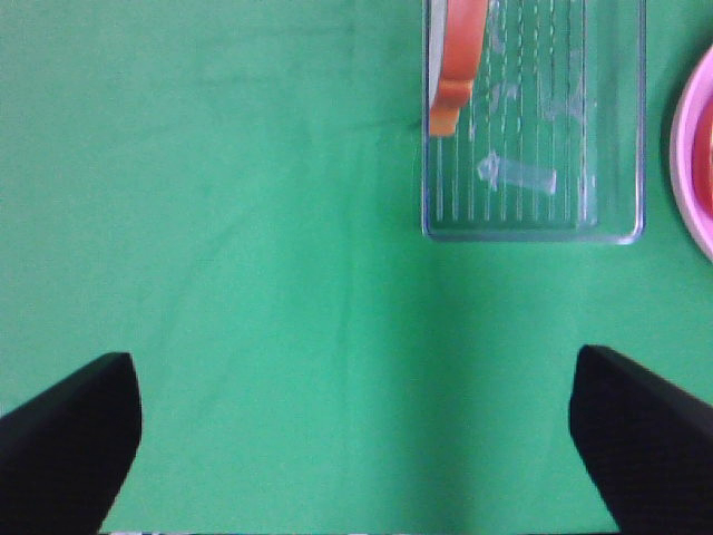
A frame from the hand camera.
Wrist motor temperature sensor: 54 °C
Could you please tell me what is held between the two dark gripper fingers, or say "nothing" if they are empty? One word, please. Nothing
How far does the spot at (x=88, y=473) lie from the point of view of this shot? About 100 millimeters
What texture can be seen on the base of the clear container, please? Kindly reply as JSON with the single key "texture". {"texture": "ridged"}
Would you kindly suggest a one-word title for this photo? Tabletop
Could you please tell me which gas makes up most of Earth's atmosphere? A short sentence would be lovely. Nitrogen makes up most of Earth's atmosphere.
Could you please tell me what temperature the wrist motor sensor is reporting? The wrist motor temperature sensor reads 54 °C.
